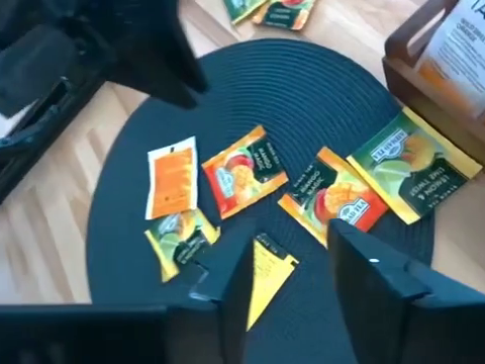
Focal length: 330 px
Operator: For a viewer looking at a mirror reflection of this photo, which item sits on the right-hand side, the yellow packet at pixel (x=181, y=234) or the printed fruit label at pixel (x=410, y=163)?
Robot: the yellow packet
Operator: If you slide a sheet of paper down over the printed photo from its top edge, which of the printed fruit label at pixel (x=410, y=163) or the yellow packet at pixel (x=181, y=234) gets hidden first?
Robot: the printed fruit label
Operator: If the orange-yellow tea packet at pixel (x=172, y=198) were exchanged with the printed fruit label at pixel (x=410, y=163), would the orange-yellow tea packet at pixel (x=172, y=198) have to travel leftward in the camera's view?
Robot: no
